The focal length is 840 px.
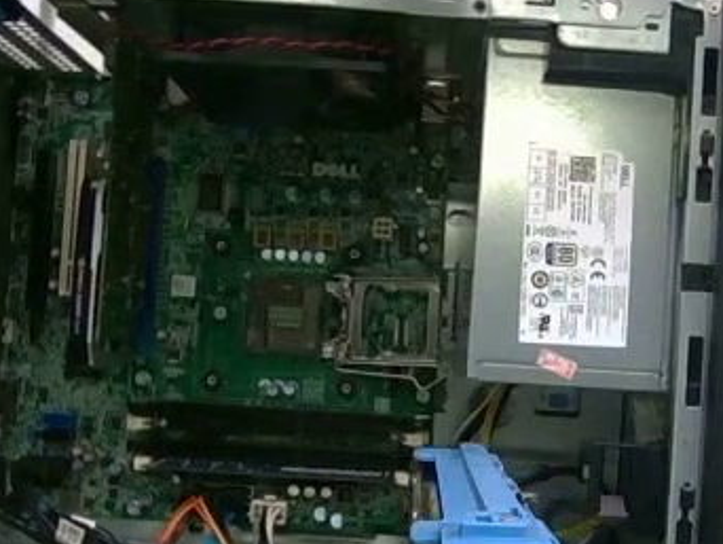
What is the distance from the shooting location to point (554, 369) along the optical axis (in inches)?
12.67

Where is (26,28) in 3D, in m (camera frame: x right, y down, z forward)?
(-0.158, -0.114, 0.419)

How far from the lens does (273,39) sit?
0.337 m

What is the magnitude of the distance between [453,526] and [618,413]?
1.150ft

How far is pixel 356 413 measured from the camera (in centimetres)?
46.0

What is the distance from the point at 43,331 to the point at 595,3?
33.6 cm

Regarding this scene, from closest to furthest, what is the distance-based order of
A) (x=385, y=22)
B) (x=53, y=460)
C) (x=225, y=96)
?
(x=385, y=22)
(x=225, y=96)
(x=53, y=460)

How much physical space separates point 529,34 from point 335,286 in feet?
0.620

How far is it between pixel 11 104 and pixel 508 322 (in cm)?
31.9

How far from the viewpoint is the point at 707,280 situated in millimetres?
314

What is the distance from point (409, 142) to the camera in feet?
1.568

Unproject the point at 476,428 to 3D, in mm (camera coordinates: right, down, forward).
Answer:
(63, 85, 451)

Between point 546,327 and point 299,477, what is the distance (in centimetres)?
19.0

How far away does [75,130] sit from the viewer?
490mm

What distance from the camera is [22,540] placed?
1.567 feet

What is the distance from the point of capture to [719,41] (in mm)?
321

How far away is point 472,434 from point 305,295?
120mm

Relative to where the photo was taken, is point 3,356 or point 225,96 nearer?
point 225,96

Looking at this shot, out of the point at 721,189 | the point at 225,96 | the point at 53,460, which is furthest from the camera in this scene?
the point at 53,460

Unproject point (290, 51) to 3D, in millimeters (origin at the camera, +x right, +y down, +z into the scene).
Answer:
(-27, -85, 337)

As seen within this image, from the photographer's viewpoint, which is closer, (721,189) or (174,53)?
(721,189)

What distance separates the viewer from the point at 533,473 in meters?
0.462

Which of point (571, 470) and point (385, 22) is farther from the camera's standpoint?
point (571, 470)
